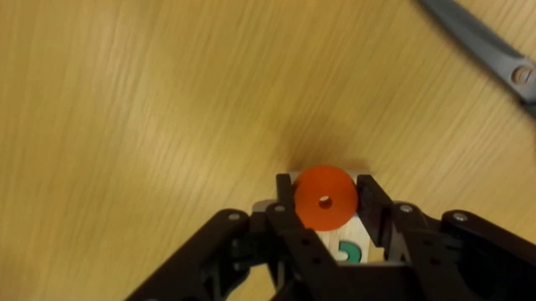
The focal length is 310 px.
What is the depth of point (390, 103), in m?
0.176
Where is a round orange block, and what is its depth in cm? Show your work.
Location: (326, 193)
Edges: (322, 165), (329, 230)
Size in pixels = sqrt((329 - 322)**2 + (230 - 165)**2) = 65 px
True size ~ 3.6 cm
Distance from the camera = focal length * true size / size in pixels = 310 * 3.6 / 65 = 17.2 cm
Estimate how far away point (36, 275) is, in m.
0.226
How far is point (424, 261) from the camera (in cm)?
8.8
